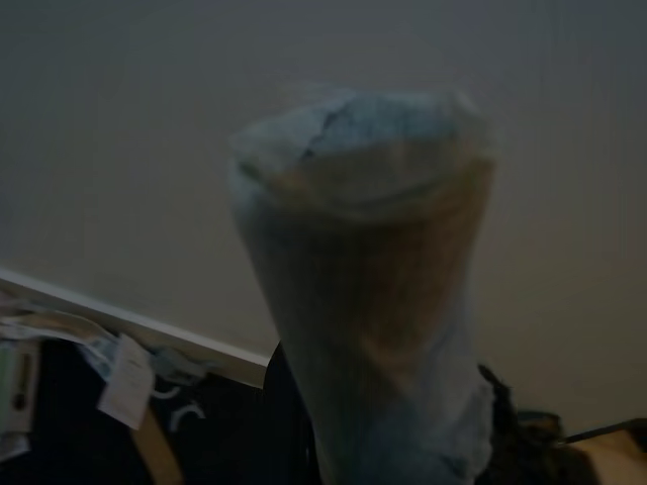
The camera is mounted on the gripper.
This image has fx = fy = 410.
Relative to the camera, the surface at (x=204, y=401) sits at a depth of 530 millimeters.
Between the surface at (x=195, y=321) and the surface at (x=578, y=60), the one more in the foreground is the surface at (x=578, y=60).
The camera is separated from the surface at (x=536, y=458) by 557 millimeters.
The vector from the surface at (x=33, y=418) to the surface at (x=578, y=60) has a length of 560 millimeters.
